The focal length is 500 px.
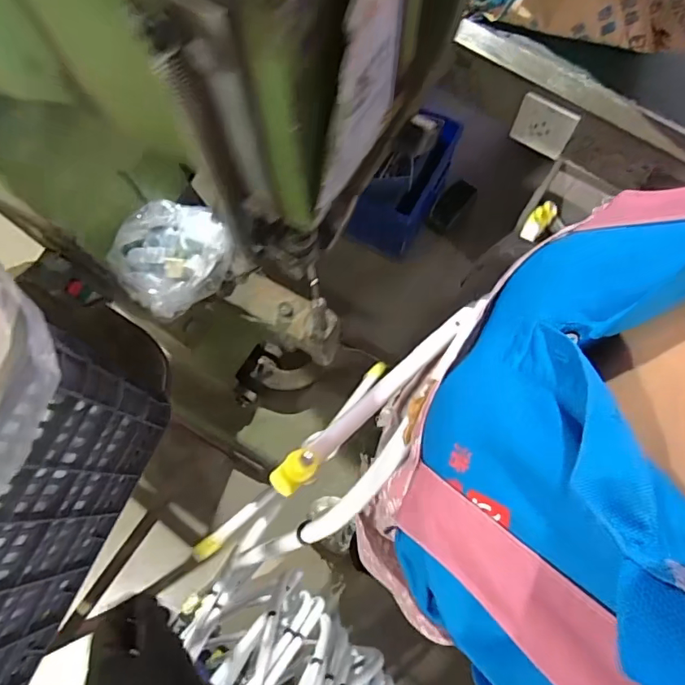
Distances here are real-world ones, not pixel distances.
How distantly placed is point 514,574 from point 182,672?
0.279 m

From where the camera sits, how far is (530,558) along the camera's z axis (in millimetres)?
208

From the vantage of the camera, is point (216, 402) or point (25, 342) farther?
point (216, 402)

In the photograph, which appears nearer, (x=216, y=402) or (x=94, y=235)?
(x=94, y=235)

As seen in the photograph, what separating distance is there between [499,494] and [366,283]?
1.434 metres

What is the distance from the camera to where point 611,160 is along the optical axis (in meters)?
0.760

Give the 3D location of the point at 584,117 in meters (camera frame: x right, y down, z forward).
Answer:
(0.357, -0.332, 0.735)

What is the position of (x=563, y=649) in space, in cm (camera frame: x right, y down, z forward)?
(8.2, 11.4, 18.4)

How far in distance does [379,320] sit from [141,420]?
1048 millimetres

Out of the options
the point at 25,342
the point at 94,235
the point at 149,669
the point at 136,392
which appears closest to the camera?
the point at 149,669

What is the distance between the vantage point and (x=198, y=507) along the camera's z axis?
138.2 centimetres

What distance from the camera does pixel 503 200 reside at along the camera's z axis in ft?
5.755

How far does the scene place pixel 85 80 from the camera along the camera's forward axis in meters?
0.239

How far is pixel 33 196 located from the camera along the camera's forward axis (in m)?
0.466

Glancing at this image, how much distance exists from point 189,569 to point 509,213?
5.081 feet

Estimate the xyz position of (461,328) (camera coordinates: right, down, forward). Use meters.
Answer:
(0.113, -0.014, 0.474)

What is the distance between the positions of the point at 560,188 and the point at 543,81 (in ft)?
3.174

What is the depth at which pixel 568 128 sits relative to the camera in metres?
0.757

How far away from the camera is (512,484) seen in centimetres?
22.1

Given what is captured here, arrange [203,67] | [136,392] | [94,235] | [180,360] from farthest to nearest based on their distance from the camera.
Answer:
[180,360], [136,392], [94,235], [203,67]

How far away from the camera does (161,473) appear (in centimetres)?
119.5

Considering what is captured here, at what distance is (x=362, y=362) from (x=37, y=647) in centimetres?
96.7

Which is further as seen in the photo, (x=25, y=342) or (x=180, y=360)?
(x=180, y=360)
